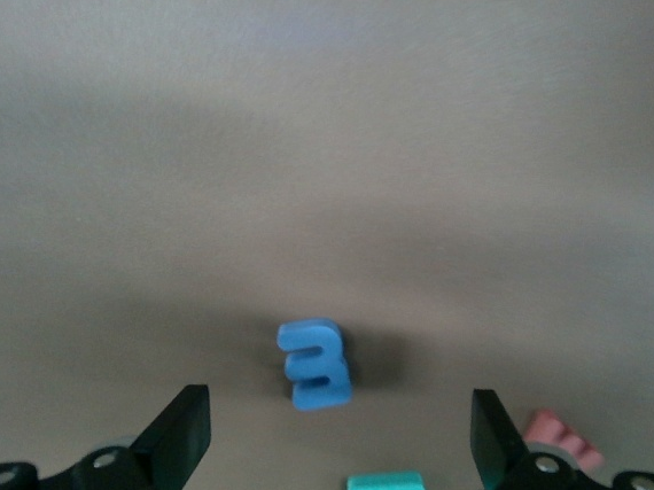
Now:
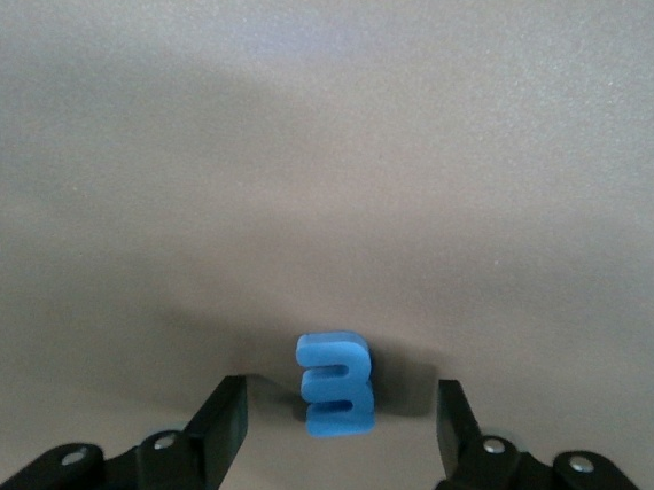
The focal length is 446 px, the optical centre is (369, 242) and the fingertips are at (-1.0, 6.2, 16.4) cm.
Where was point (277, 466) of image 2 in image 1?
[268, 434]
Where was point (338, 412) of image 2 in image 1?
[319, 387]
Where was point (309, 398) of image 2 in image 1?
[292, 377]
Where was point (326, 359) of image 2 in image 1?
[304, 341]
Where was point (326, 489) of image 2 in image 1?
[314, 452]
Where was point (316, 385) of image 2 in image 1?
[297, 365]
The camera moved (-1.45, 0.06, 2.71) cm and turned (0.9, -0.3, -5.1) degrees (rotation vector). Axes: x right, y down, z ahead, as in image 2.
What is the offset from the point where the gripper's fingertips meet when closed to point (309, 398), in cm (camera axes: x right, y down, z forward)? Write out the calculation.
Match in image 1: (292, 377)
Lens distortion: small
Corrected for the turn = (292, 377) rotated by (-0.9, 0.3, 5.1) degrees = (282, 377)
Parallax in x = 282 - 309 = -27 px
Pixels from centre = 282 - 369 = -87 px
Depth = (focal length * move right - pixels from centre * move ahead) / parallax = (446 * (-1.45) - (-87) * 2.71) / (-27) = (-646.7 - (-235.77)) / (-27) = -410.93 / (-27) = 15.2 cm
Right of the camera = (x - centre x) * depth / focal length = (309 - 369) * 15.2 / 446 = -2.0 cm
Down from the camera = (y - centre y) * depth / focal length = (398 - 242) * 15.2 / 446 = 5.3 cm
Offset = (right, down, depth) - fingertips = (-2.0, 5.3, 15.2) - (-1.0, 6.2, 16.4) = (-1.0, -0.9, -1.2) cm
Between the fingers? yes
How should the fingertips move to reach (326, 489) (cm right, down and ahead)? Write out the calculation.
Match in image 1: (314, 452)
Lens distortion: small
Corrected for the turn = (314, 452) rotated by (-0.9, 0.3, 5.1) degrees = (297, 455)
Parallax in y = 455 - 489 = -34 px
Pixels from centre = 455 - 242 = 213 px
Depth = (focal length * move down - pixels from centre * move ahead) / parallax = (446 * 0.06 - 213 * 2.71) / (-34) = (26.76 - 577.23) / (-34) = -550.47 / (-34) = 16.2 cm
Right of the camera = (x - centre x) * depth / focal length = (326 - 369) * 16.2 / 446 = -1.6 cm
Down from the camera = (y - centre y) * depth / focal length = (489 - 242) * 16.2 / 446 = 9.0 cm
Offset = (right, down, depth) - fingertips = (-1.6, 9.0, 16.2) - (-1.0, 6.2, 16.4) = (-0.6, 2.8, -0.2) cm
Between the fingers? no
